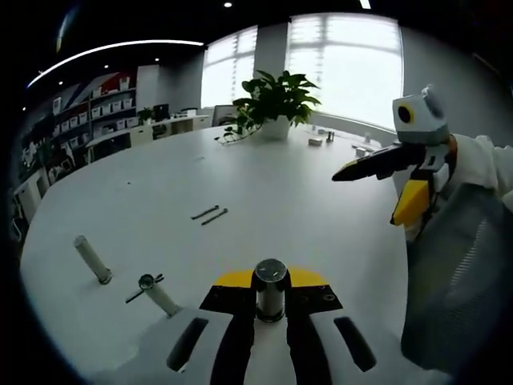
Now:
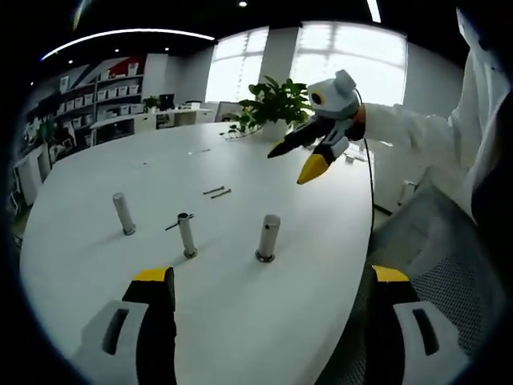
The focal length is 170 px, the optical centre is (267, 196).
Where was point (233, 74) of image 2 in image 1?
[226, 77]
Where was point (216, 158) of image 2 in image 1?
[211, 168]
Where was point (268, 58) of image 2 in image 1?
[259, 57]
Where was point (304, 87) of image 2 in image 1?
[303, 78]
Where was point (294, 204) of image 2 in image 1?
[311, 220]
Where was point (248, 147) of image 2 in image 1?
[247, 150]
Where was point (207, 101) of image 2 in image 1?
[203, 107]
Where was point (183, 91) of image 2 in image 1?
[178, 100]
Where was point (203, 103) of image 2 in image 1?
[199, 110]
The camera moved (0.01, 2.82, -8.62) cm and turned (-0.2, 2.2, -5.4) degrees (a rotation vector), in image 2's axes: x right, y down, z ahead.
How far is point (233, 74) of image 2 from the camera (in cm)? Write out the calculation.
Same point in image 1: (226, 77)
Lens distortion: too large to triangulate
Depth ≈ 290.7 cm
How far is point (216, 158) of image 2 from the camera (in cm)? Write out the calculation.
Same point in image 1: (211, 168)
Lens distortion: small
Corrected for the turn = (211, 168) rotated by (0.2, -2.2, 5.4) degrees = (207, 161)
Parallax in x = 207 - 216 = -9 px, too small to triangulate
Depth ≈ 51.7 cm
